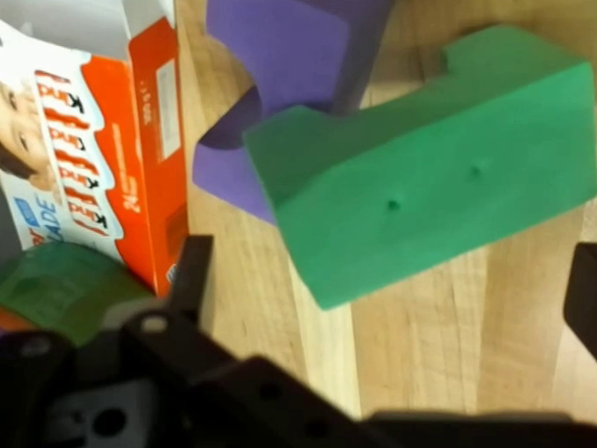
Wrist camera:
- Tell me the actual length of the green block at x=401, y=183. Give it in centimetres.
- ~7.3 cm
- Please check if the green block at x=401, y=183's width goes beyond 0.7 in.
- yes
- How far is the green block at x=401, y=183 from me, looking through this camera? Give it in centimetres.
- ~13.7 cm
